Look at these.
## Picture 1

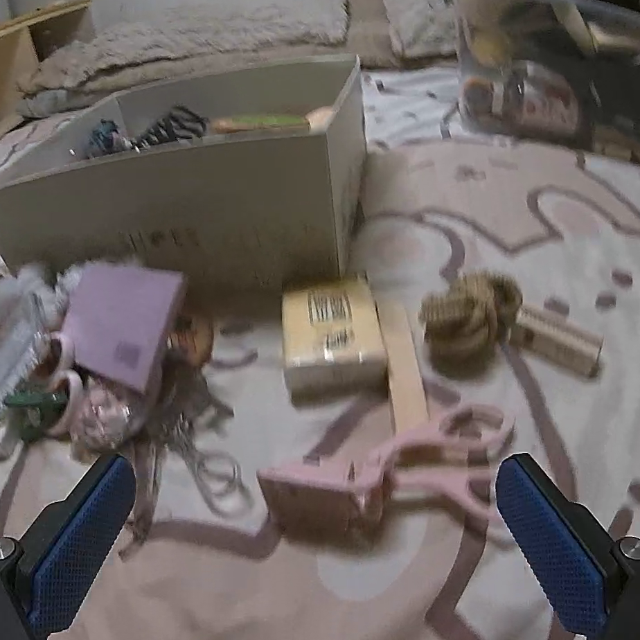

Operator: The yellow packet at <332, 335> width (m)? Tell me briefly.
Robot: Roughly 0.053 m.
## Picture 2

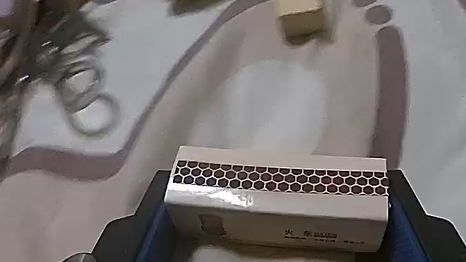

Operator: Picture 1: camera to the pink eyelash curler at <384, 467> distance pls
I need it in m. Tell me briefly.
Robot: Looks like 0.173 m.
